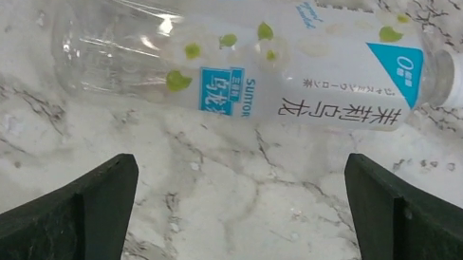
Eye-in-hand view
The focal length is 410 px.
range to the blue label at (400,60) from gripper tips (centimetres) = 9
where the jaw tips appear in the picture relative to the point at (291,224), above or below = above
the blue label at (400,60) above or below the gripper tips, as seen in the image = above
